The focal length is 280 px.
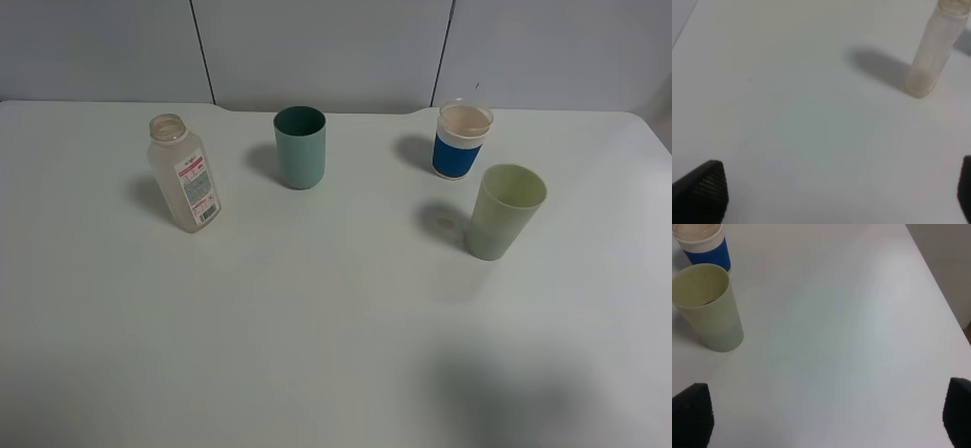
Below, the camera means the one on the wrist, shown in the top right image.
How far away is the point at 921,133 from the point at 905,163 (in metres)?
0.05

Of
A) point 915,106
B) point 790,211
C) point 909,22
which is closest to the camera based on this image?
point 790,211

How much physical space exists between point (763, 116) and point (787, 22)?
0.709 feet

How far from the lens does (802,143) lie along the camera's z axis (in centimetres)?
34.6

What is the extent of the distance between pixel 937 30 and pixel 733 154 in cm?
28.0

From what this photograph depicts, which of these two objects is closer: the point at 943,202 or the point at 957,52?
the point at 943,202

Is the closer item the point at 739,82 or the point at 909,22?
the point at 739,82

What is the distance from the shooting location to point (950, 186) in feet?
1.03

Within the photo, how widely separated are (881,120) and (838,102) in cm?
6.2

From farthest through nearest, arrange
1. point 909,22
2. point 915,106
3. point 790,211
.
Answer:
point 909,22 > point 915,106 > point 790,211

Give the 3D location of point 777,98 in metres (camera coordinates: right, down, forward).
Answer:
(-0.060, -0.016, 0.392)

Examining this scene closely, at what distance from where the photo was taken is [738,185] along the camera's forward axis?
0.31m

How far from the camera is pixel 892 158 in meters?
0.34

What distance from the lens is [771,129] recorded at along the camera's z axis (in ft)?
1.18

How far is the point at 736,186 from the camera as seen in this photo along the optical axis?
1.014ft

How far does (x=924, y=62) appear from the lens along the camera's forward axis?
369 mm

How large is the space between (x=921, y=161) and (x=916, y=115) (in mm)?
71

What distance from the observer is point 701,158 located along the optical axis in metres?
0.33

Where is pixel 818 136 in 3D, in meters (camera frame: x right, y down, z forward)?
(-0.003, 0.032, 0.352)

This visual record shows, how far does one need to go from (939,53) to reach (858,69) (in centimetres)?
11.9

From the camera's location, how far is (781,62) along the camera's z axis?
440mm

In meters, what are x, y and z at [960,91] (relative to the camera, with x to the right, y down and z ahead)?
(0.198, -0.027, 0.408)
